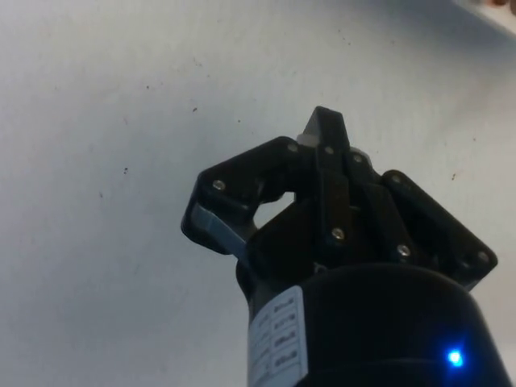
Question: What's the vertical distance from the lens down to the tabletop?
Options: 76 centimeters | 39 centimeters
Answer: 39 centimeters

